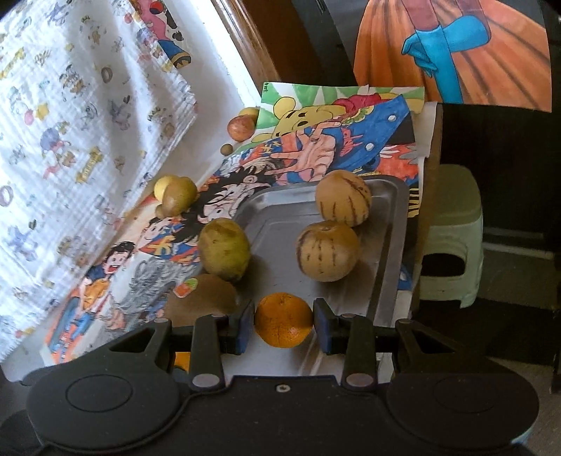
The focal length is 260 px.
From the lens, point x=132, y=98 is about 40.1 centimeters away.
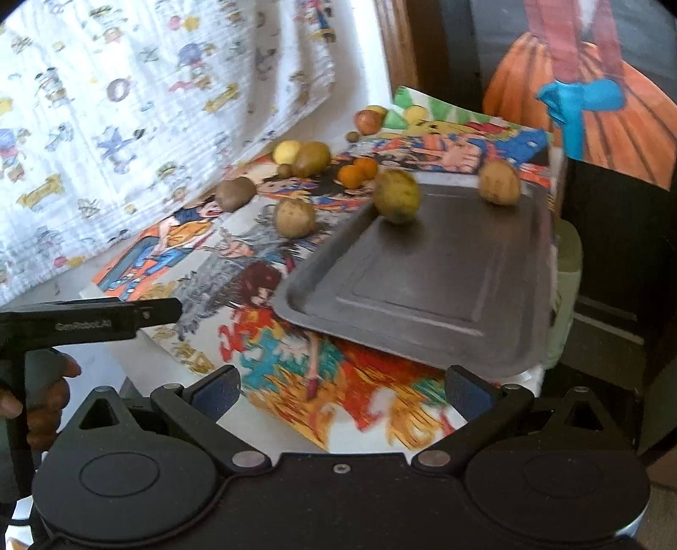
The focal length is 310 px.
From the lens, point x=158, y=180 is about 38.1 centimeters away.
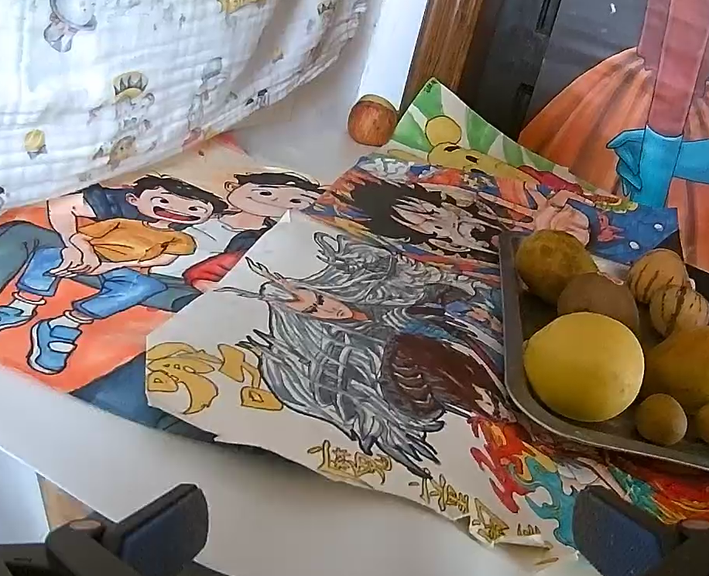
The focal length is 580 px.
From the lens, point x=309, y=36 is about 55.5 centimeters away.
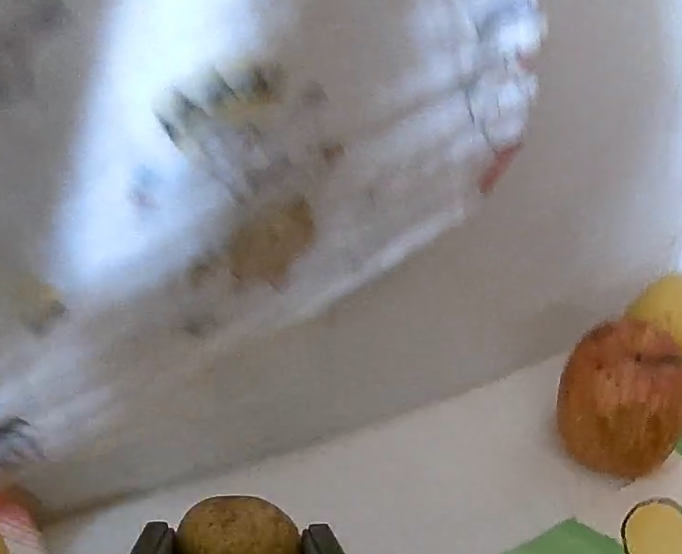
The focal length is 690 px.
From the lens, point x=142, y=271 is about 19.7 centimeters away.
